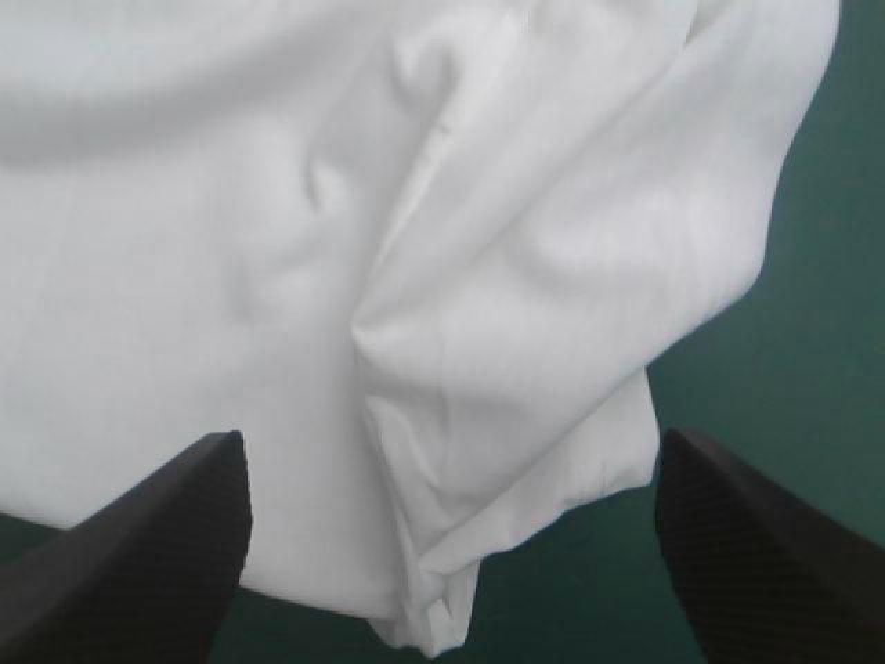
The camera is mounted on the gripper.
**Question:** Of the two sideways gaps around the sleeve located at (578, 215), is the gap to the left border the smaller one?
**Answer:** No.

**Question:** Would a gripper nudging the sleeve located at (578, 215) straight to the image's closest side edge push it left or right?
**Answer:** Right.

